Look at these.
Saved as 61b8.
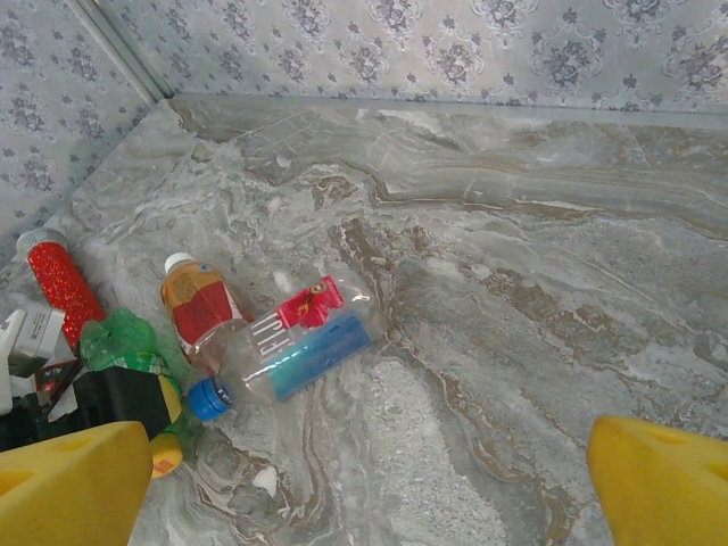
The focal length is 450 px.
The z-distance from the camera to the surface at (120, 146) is 68.8 centimeters.
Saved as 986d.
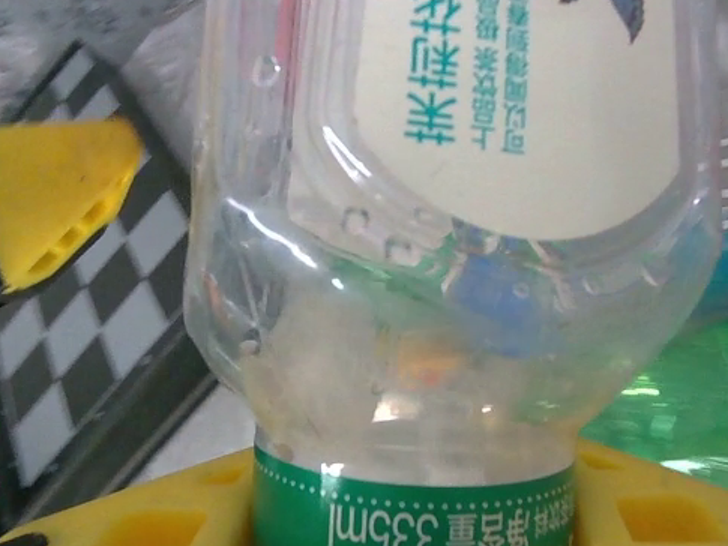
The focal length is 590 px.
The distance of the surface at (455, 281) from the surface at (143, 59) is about 52.6 centimeters.
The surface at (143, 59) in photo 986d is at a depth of 51.5 centimeters.
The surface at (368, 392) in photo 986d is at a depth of 6.6 centimeters.
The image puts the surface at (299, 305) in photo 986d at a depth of 7.1 centimeters.
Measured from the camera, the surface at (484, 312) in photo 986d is 6.8 centimeters away.
